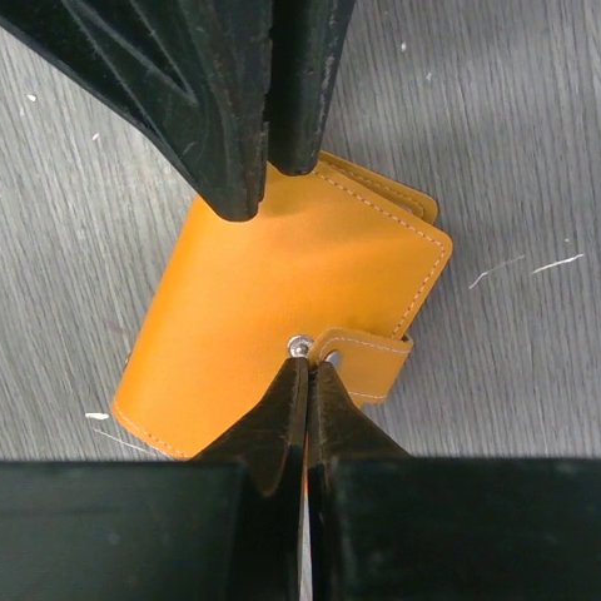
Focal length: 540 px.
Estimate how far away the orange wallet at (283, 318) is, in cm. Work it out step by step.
True size ≈ 7.6 cm
Opposite edges: (167, 270), (400, 367)
Size in the image = √((400 - 167)² + (367 - 270)²) = 252 px
Distance from the camera = focal length × true size / size in the image = 540 × 7.6 / 252 = 16.3 cm
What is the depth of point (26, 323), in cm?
19.2
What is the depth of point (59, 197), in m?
0.181
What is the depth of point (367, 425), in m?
0.097
